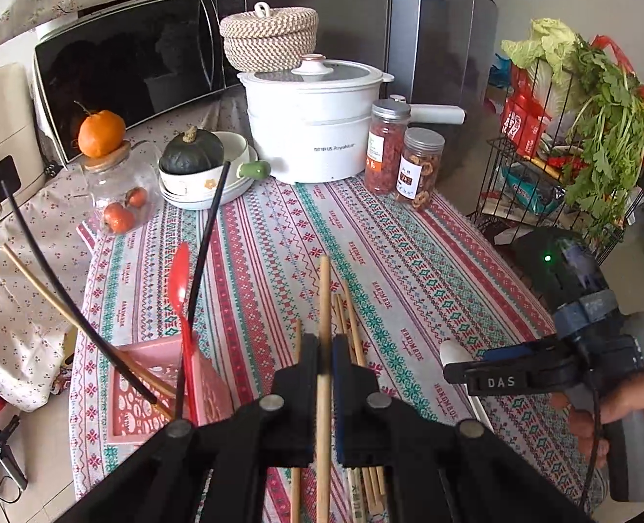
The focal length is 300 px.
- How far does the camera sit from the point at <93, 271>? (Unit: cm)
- Looks like 35.1 centimetres.
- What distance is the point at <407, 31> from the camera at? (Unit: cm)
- About 46.5 centimetres from the camera.
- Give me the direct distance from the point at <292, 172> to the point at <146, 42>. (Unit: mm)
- 391 millimetres
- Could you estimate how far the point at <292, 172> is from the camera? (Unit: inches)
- About 18.1 inches.
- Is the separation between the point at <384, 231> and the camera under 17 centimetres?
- No
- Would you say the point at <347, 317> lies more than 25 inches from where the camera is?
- No
